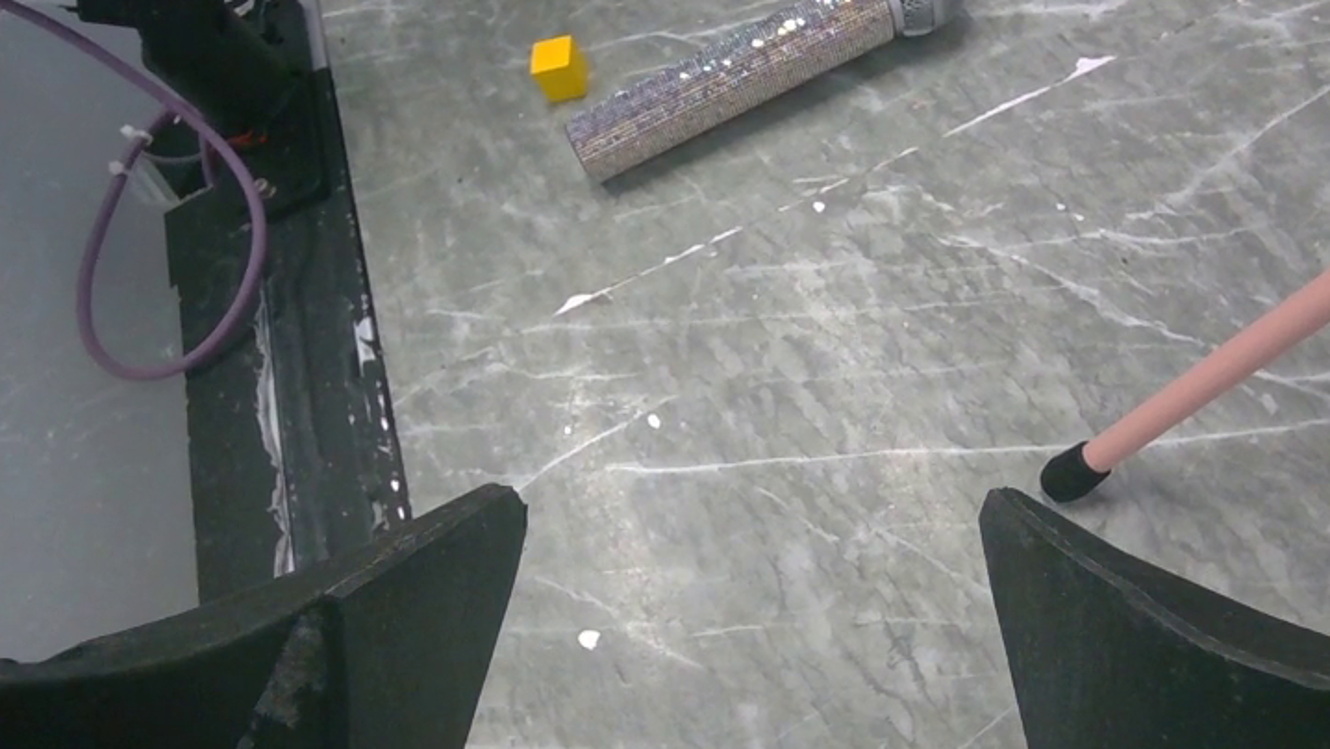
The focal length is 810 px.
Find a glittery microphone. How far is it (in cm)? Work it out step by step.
Location: (747, 65)
Opposite edges: (754, 23), (785, 90)
Size in the image = sqrt((785 - 754)**2 + (90 - 23)**2) = 74 px
Real size ~ 3.8 cm
Distance = focal length * real size / size in the image = 810 * 3.8 / 74 = 41.6 cm
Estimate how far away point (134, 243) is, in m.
0.519
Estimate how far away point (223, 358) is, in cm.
46.6
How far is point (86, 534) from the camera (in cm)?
43.9
